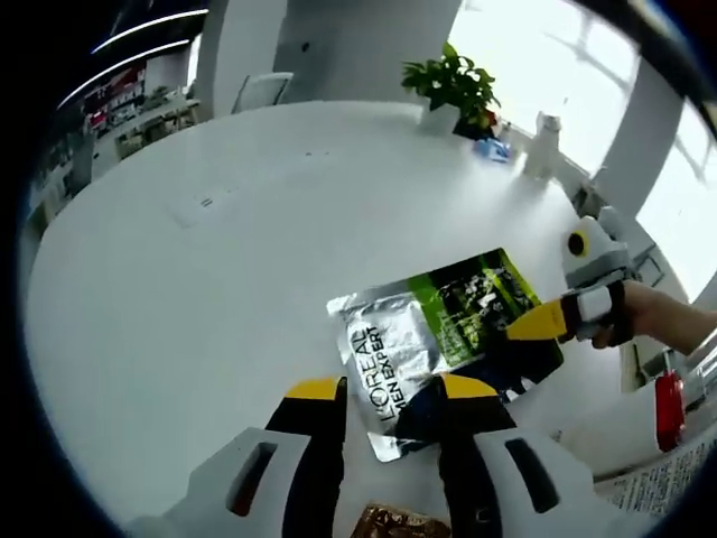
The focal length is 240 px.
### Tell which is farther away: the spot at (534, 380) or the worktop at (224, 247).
Looks like the worktop at (224, 247).

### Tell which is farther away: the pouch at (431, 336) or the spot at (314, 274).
Looks like the spot at (314, 274).

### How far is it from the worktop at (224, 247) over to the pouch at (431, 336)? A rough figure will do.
About 20 cm, straight-line.

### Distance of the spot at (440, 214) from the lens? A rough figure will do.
Roughly 31 cm from the viewpoint.

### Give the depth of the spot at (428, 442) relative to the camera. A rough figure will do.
The camera is 12 cm from the spot at (428, 442).

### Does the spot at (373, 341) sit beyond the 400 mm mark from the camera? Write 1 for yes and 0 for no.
0

